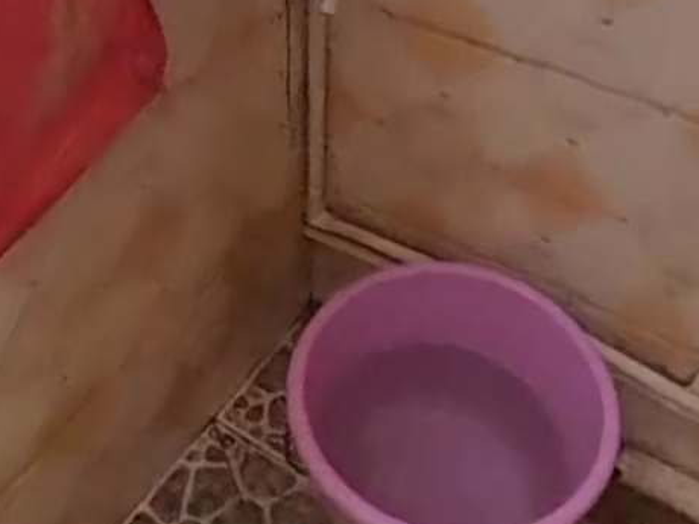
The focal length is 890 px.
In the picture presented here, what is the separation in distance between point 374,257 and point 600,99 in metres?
0.438

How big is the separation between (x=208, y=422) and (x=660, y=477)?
633 mm

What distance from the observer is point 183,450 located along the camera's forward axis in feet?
4.239

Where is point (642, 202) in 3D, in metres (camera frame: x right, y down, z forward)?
(0.321, -0.065, 0.981)

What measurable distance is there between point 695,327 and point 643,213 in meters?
0.168

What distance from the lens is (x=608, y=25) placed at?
83.8 cm

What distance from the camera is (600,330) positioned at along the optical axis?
1136 mm

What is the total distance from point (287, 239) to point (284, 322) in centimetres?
15.4

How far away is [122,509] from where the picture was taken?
4.001 feet

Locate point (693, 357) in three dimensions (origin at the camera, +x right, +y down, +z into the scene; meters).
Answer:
(0.414, 0.115, 1.083)

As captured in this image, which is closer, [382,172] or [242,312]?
[382,172]

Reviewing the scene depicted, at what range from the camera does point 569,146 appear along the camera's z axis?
0.977 meters

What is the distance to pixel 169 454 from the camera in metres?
1.288

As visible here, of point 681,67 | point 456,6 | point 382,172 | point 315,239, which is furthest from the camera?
point 315,239

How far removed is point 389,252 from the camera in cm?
123.4

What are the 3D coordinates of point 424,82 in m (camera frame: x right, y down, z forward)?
(0.085, -0.204, 1.004)

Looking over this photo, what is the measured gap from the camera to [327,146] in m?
1.129

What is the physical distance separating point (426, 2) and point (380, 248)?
397mm

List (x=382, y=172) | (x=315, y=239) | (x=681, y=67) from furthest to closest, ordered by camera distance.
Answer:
(x=315, y=239)
(x=382, y=172)
(x=681, y=67)

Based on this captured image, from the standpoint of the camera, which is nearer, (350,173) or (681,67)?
(681,67)

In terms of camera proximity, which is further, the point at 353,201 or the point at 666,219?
the point at 353,201

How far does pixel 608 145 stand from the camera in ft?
3.103

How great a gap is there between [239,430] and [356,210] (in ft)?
1.206
